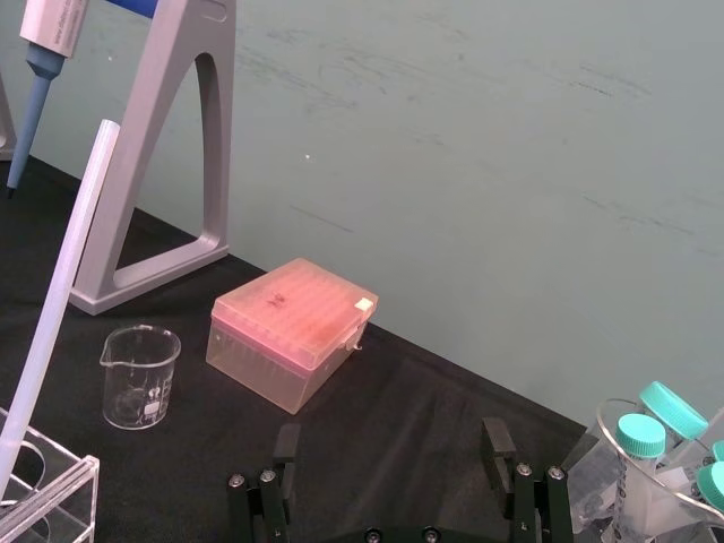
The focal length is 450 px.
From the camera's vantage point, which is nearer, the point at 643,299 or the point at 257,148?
the point at 643,299

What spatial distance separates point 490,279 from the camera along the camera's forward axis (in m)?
0.674

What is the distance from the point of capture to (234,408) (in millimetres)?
293

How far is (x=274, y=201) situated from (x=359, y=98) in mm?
219

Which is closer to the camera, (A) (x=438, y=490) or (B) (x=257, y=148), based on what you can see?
(A) (x=438, y=490)

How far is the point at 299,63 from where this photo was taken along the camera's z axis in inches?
25.87

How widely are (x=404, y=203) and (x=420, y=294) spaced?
15.0 centimetres

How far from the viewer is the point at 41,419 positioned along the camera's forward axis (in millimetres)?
243

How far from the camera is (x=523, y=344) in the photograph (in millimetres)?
691

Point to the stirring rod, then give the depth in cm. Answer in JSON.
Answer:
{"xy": [62, 294], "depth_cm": 16.2}

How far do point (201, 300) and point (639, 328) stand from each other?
0.587 metres

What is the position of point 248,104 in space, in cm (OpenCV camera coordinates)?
(-18.7, -27.6, 70.2)

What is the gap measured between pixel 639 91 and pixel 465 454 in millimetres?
494

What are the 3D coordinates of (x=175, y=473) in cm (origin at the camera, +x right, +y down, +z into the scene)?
(-10.4, 10.6, 24.2)

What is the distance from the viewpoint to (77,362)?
0.931 ft

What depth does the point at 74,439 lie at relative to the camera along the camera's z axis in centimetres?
23.9

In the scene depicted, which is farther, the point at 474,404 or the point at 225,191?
the point at 225,191

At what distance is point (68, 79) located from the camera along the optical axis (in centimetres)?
78.9
